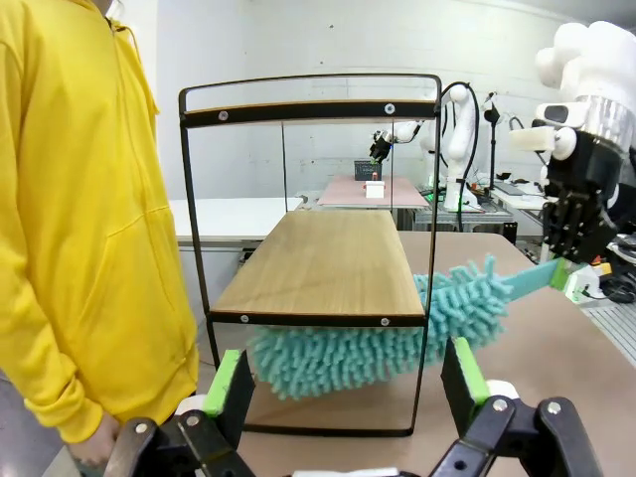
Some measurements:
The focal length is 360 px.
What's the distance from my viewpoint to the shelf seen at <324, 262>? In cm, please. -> Maybe 42.9 cm.
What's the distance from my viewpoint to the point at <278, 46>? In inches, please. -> Estimated at 118.6 in.
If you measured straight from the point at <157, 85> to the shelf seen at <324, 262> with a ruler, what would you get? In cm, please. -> ~172.3 cm
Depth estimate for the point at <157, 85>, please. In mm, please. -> Its depth is about 1599 mm.
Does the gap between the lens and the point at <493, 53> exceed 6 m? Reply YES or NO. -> NO.
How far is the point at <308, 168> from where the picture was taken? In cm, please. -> It's 342.4 cm away.
